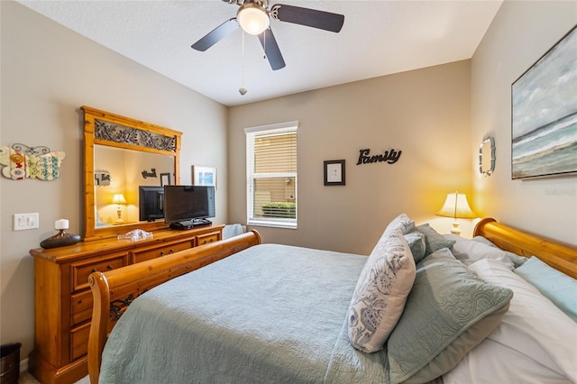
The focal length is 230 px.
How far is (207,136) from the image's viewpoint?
3.49 metres

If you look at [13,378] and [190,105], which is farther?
[190,105]

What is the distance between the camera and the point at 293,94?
338cm

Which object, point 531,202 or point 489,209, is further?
point 489,209

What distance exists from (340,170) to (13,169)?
3089mm

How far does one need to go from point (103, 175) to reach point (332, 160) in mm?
2605

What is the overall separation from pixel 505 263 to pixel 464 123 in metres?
1.97

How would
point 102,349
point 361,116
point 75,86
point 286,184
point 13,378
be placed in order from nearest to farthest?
point 102,349
point 13,378
point 75,86
point 361,116
point 286,184

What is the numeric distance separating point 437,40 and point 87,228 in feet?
12.2

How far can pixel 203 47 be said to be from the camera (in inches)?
72.3

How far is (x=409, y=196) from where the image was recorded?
9.04 feet

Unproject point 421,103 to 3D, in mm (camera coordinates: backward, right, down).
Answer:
(-2693, 1583, -1057)

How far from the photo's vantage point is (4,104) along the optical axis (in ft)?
5.42

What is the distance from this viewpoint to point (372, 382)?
76cm

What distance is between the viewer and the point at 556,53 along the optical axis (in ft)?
3.66

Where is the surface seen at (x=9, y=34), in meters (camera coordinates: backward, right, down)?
(-1.68, -2.07, -1.16)

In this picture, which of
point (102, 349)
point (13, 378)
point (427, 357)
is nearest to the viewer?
point (427, 357)

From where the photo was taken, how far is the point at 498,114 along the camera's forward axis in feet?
6.02

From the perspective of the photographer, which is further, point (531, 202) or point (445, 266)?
point (531, 202)

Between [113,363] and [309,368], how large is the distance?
1027 millimetres

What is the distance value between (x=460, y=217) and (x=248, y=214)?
2.84 metres

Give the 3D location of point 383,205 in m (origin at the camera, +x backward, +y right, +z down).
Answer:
(-2.88, 1.21, 0.18)

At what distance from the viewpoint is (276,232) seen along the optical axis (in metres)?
3.54
